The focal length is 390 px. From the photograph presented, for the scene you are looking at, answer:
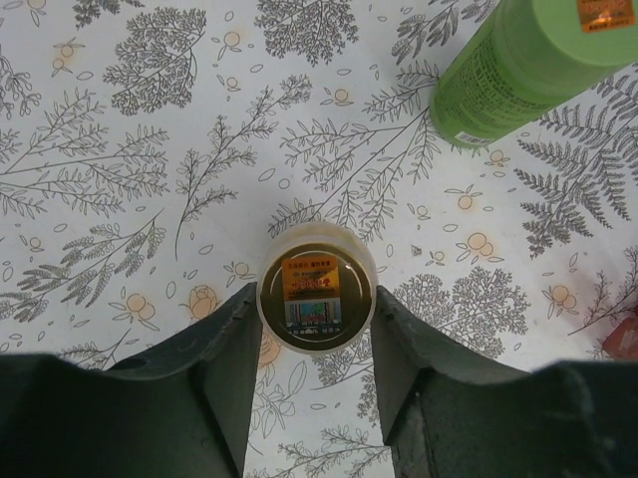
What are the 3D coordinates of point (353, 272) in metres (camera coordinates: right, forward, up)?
(0.011, 0.128, -0.010)

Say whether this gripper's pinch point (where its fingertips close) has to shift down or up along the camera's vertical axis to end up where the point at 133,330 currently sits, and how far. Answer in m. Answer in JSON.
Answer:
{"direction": "down", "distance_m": 0.031}

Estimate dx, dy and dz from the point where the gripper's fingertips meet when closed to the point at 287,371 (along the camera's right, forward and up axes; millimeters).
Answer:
(-17, 77, -56)

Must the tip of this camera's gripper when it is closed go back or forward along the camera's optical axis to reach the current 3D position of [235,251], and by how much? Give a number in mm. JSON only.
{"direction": "forward", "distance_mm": 77}

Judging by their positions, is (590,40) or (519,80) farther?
(519,80)

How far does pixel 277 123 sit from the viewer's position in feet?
0.75

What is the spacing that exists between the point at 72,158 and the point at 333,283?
18.8cm

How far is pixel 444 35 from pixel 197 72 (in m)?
0.15

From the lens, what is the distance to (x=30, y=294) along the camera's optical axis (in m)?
0.22

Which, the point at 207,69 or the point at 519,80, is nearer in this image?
the point at 519,80

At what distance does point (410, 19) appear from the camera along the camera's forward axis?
0.759 feet

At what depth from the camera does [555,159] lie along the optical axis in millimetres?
233

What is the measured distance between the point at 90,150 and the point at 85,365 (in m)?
0.12

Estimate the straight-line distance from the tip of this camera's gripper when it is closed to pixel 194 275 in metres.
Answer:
0.10

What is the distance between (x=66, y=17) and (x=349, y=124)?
0.18 metres

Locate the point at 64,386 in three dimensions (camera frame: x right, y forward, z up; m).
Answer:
(-0.026, 0.039, -0.015)

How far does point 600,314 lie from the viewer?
0.762 feet

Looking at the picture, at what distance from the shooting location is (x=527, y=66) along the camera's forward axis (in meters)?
0.14

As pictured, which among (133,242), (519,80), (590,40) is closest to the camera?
(590,40)

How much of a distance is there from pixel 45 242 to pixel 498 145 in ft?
0.90

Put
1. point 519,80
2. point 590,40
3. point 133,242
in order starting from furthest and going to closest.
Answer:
point 133,242
point 519,80
point 590,40

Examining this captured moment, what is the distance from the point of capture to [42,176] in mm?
223

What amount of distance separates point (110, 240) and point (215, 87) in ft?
0.36

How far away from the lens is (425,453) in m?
0.07

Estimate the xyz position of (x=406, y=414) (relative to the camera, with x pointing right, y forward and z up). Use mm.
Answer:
(19, 86, -38)

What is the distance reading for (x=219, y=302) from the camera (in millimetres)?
225
